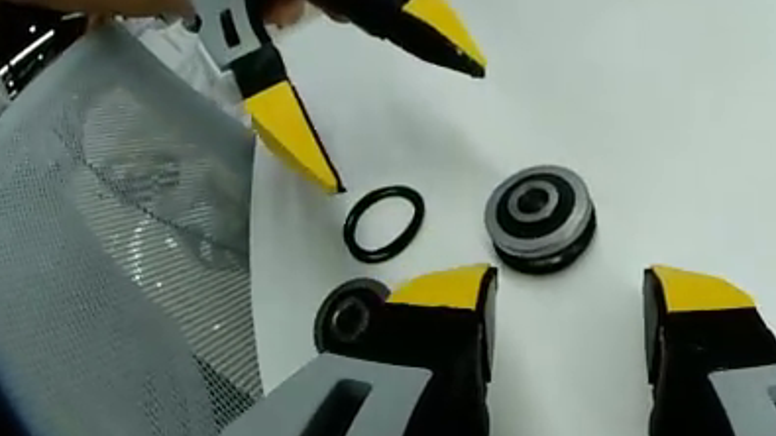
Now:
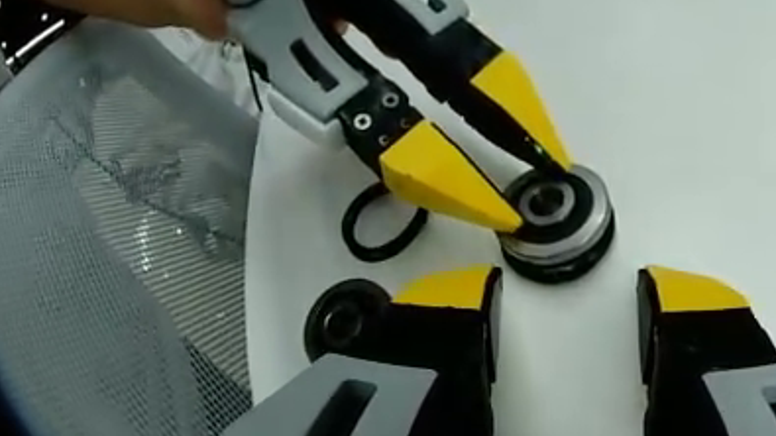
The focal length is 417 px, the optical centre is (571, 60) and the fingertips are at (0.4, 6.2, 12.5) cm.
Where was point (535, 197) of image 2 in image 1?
[522, 196]
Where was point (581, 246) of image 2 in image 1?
[565, 240]
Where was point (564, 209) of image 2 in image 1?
[549, 206]
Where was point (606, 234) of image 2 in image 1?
[587, 228]
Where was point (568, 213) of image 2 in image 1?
[553, 210]
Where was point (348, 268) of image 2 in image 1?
[351, 270]
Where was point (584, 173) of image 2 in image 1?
[566, 174]
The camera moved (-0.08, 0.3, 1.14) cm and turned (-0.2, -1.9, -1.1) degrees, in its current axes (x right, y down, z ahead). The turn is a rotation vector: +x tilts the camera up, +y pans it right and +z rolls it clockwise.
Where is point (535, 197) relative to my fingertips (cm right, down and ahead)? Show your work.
In image 1: (522, 196)
Lens distortion: small
Without the rotation = (522, 196) rotated by (0.2, 1.9, 1.1) degrees = (533, 193)
Disparity in y = 193 - 197 = -4 px, too small to triangulate
Estimated depth ≈ 14.0 cm
Right of the camera ≈ -1.3 cm
Down from the camera ≈ 4.8 cm
From the fingertips = (right, down, depth) - fingertips = (-1.3, 4.8, 14.0) - (0.4, 6.2, 12.5) = (-1.7, -1.4, 1.5) cm
Between the fingers? maybe
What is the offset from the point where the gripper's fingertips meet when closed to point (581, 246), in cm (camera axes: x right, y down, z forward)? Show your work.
In image 1: (565, 240)
Lens distortion: small
Without the rotation = (565, 240) rotated by (0.2, 1.9, 1.1) degrees = (575, 238)
Disparity in y = 238 - 246 = -8 px, too small to triangulate
Estimated depth ≈ 12.5 cm
Right of the camera ≈ 0.3 cm
Down from the camera ≈ 6.0 cm
From the fingertips = (right, down, depth) - fingertips = (0.3, 6.0, 12.5) - (0.4, 6.2, 12.5) = (-0.1, -0.2, 0.0) cm
Between the fingers? yes
